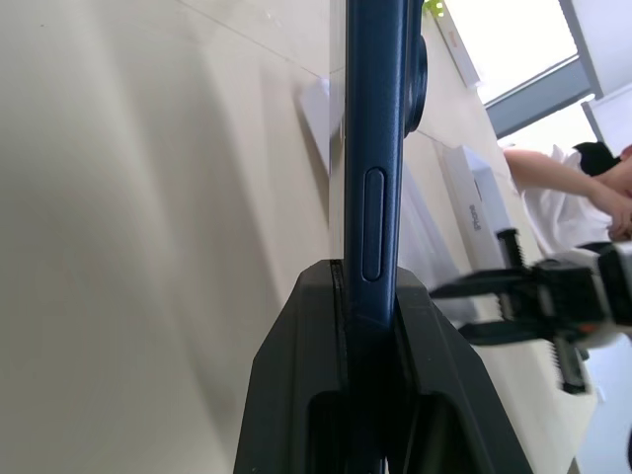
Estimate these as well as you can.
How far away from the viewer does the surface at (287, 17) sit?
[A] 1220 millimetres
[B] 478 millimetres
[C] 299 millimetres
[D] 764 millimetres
C
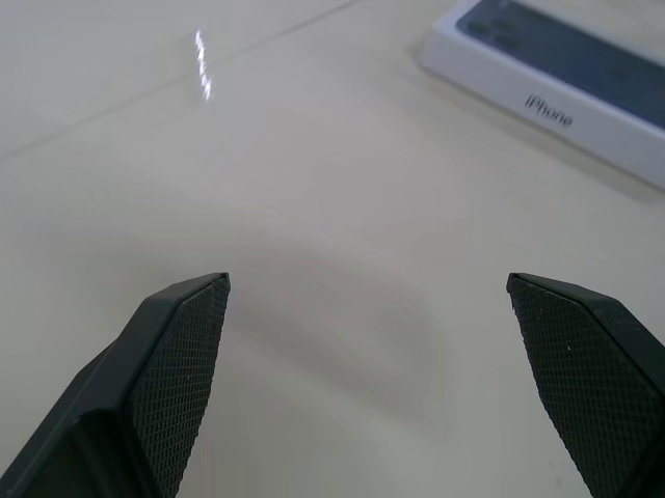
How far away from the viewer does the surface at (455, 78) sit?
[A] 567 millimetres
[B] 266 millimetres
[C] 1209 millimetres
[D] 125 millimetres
B
